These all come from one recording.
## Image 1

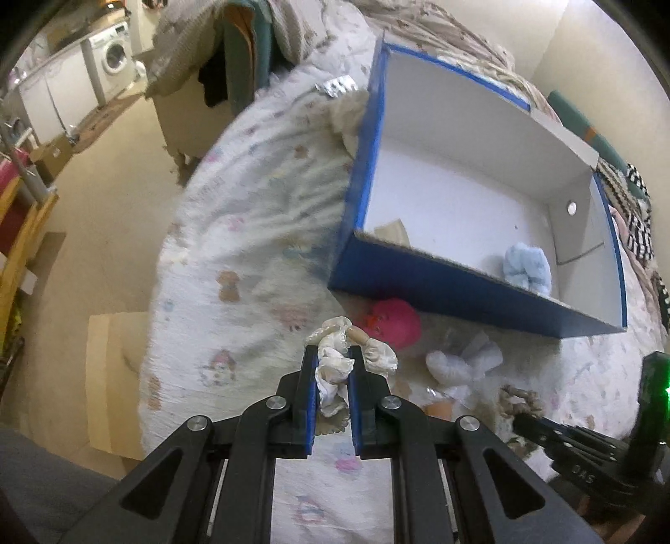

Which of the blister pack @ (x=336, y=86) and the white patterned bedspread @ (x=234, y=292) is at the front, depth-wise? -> The white patterned bedspread
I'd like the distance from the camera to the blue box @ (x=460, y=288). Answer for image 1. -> 149mm
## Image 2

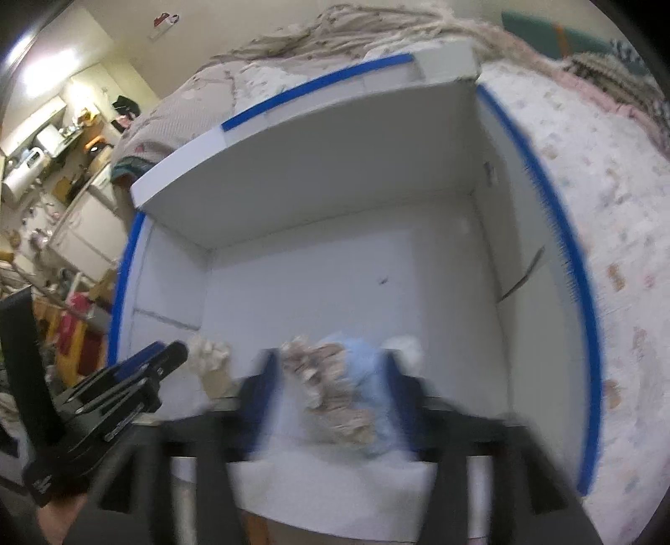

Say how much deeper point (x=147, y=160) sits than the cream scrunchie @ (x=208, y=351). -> 149mm
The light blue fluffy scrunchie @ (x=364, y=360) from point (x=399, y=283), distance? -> 84mm
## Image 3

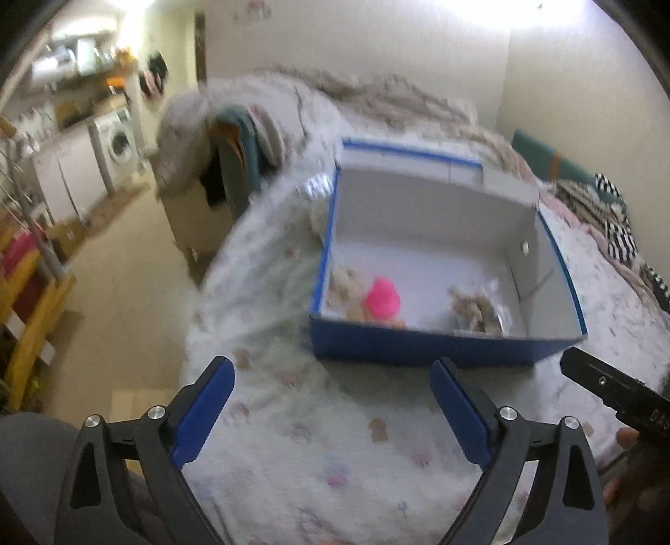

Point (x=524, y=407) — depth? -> 248mm
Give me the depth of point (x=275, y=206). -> 512mm
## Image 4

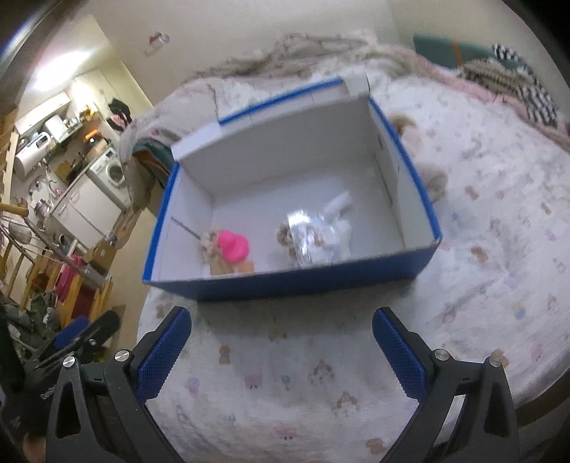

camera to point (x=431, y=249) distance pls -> 153mm
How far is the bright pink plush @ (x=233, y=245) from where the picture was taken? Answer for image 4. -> 331mm
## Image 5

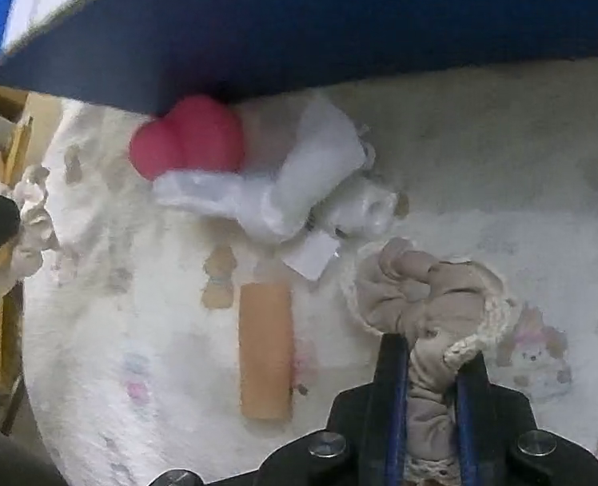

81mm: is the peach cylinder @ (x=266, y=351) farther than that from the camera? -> Yes
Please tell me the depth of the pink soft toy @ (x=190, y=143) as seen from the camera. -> 208mm
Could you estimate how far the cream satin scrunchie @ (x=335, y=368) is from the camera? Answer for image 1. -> 104mm
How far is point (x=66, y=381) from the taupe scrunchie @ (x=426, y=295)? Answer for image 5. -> 245mm
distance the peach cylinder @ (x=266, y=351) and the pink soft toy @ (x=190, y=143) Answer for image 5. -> 93mm
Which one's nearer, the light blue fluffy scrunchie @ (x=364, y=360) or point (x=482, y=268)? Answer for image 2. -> The light blue fluffy scrunchie @ (x=364, y=360)
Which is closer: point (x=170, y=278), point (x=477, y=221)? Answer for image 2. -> Point (x=477, y=221)
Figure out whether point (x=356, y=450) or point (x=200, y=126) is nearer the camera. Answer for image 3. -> Point (x=356, y=450)
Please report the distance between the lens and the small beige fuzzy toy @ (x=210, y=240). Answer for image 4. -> 360mm
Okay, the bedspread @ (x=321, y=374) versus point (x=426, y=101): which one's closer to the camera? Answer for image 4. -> The bedspread @ (x=321, y=374)
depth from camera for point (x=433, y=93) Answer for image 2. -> 122mm
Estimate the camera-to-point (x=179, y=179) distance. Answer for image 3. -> 575mm
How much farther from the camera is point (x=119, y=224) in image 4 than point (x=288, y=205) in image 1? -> 1899mm
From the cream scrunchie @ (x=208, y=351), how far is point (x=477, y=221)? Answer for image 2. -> 296mm
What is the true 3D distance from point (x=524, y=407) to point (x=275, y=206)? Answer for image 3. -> 564mm
